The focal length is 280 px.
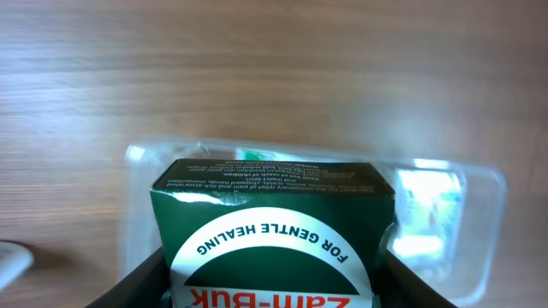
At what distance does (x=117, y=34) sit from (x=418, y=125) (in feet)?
1.117

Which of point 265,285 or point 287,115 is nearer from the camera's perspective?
point 265,285

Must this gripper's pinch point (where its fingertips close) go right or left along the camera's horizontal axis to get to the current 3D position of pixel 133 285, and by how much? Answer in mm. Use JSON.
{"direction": "left", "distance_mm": 31}

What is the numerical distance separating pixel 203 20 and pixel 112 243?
23.9 cm

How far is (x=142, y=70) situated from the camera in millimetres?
264

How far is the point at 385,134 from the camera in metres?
0.330

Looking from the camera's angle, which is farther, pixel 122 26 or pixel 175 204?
pixel 122 26

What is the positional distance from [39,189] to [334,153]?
0.296 m

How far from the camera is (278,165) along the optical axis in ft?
0.284

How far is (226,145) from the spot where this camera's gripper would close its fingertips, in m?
0.205

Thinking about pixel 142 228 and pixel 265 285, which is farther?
pixel 142 228

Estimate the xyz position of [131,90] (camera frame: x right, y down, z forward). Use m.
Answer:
(-0.137, -0.061, 0.264)

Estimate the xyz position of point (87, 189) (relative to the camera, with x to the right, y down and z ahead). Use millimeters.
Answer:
(-181, 34, 266)

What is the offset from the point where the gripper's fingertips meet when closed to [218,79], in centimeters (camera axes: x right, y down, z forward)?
(-5.6, -10.9, 18.6)

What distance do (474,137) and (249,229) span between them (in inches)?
15.57

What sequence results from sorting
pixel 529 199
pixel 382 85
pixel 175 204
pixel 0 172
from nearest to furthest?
pixel 175 204
pixel 0 172
pixel 382 85
pixel 529 199

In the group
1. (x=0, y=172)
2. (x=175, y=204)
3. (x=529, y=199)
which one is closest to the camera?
(x=175, y=204)

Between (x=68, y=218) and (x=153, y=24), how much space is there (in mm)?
204

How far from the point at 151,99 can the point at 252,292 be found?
24.2 centimetres

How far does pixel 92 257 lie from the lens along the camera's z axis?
0.275m

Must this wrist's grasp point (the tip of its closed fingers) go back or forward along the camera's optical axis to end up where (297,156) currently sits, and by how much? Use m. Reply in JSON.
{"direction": "forward", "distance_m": 0.213}

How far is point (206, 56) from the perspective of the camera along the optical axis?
0.275m

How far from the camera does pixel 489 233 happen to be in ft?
1.263

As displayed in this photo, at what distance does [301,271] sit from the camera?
0.241 ft

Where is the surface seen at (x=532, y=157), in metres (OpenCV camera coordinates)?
(0.360, 0.005, 0.385)

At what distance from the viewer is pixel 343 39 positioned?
304 mm

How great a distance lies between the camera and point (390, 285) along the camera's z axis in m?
0.062
